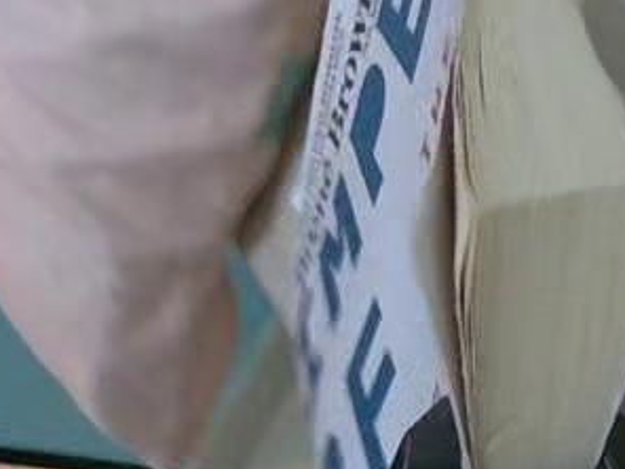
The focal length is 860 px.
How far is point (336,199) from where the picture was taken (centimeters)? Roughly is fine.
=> 20 cm
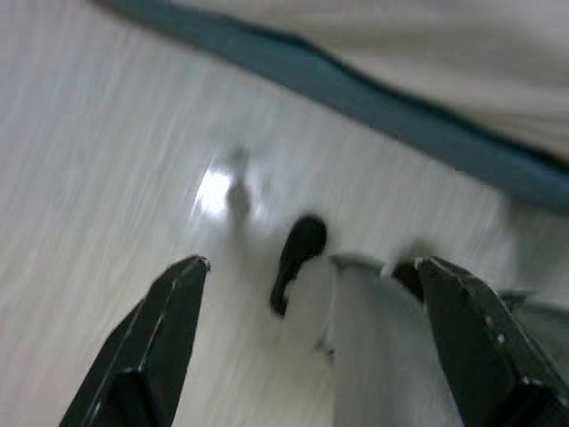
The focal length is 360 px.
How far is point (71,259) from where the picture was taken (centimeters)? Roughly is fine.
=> 59 cm
